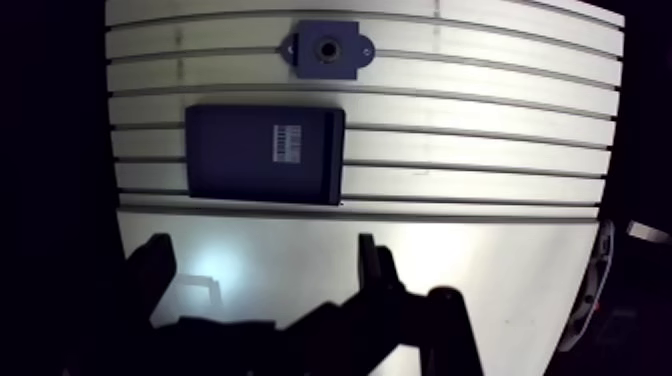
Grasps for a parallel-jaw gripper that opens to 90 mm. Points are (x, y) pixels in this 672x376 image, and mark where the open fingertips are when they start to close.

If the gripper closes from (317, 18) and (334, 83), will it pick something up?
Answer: Yes

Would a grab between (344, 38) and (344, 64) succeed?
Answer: No

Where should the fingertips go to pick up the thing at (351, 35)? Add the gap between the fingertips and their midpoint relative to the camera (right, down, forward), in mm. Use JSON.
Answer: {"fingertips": [[327, 85], [329, 16]], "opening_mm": 90, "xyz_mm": [-4, -188, 463]}

